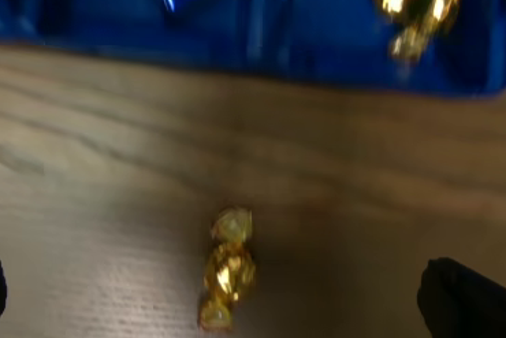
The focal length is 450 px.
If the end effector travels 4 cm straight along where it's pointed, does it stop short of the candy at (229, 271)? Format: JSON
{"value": true}
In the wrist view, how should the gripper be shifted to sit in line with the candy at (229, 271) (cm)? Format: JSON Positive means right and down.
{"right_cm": 0.4, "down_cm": 8.0}
